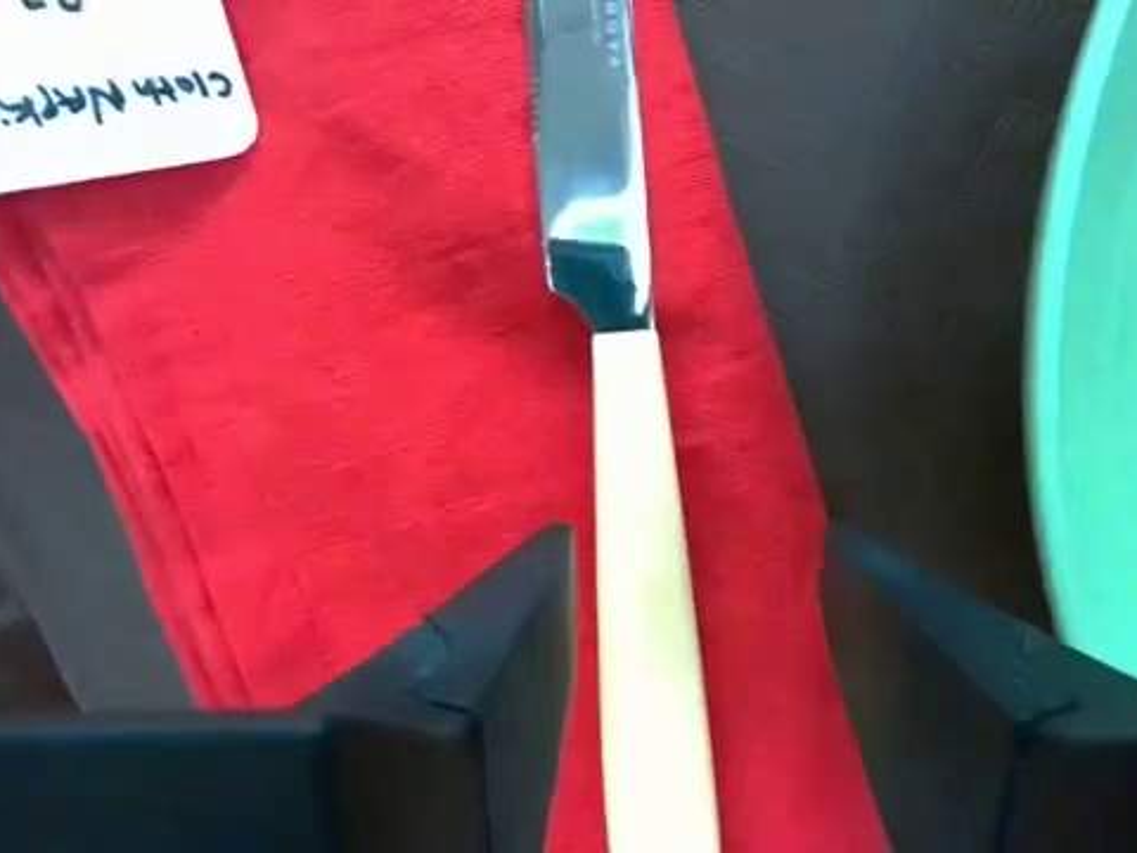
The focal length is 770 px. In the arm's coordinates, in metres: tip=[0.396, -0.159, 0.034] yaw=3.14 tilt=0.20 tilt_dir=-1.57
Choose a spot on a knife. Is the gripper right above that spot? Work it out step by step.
Knife: pixel (633, 475)
Spot straight below the gripper: (701, 526)
Gap right in the picture ≈ -0.012 m
Gap up in the picture ≈ 0.010 m
Picture right, in the arm's axes = (cos(yaw), sin(yaw)) = (cos(3.14), sin(3.14)) = (-1.000, 0.002)
Picture up, in the arm's axes = (-sin(yaw), cos(yaw)) = (-0.002, -1.000)
Move = gap right × picture right + gap up × picture up = -0.012 × (-1.000, 0.002) + 0.010 × (-0.002, -1.000) = (0.012, -0.010) m
Target = tip + move = (0.396, -0.159) + (0.012, -0.010) = (0.408, -0.169) m
Length of the move = √(0.012² + (-0.010)²) = 0.016 m
Lined up (within 0.02 m)? 0.016 < 0.02, so yes
